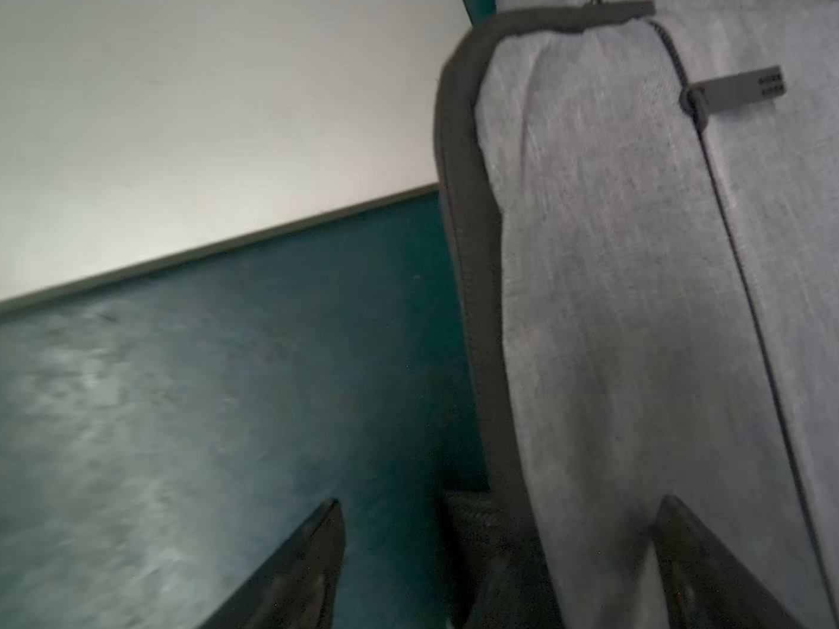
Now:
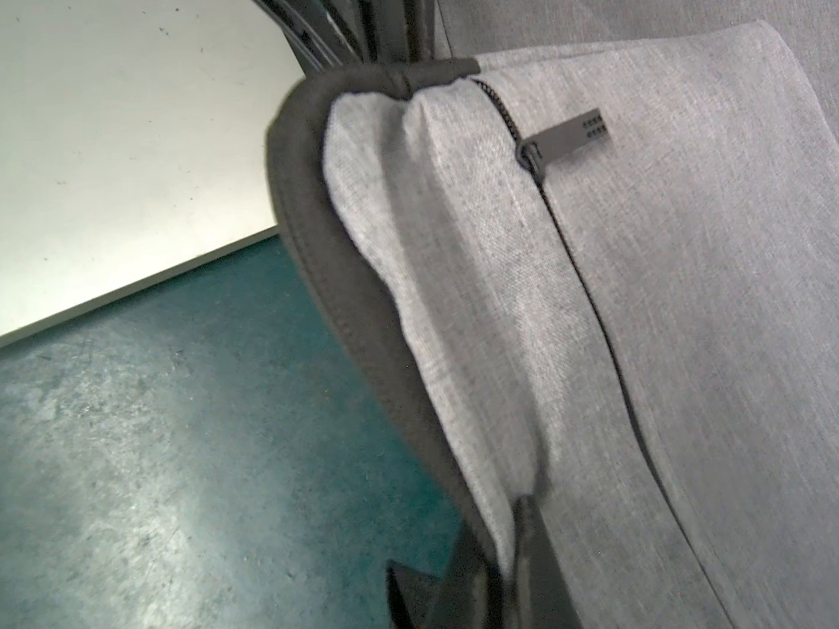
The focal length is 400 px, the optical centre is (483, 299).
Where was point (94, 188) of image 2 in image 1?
[188, 95]
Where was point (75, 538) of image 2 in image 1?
[137, 570]
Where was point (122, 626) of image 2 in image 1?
out of view
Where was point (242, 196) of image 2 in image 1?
[374, 142]
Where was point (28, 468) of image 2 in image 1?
[79, 469]
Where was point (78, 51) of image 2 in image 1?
out of view
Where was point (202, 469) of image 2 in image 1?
[302, 492]
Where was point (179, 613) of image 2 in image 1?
out of view
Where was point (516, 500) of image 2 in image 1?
moved
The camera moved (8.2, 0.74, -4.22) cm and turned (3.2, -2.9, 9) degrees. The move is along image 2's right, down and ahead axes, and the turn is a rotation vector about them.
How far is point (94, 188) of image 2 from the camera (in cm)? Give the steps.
Match in image 1: (188, 95)
Lens distortion: small, but non-square pixels can throw off triangulation
Estimated depth ≈ 19.2 cm
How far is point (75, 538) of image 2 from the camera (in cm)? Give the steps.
Match in image 1: (137, 570)
Lens distortion: small, but non-square pixels can throw off triangulation
Estimated depth ≈ 16.3 cm
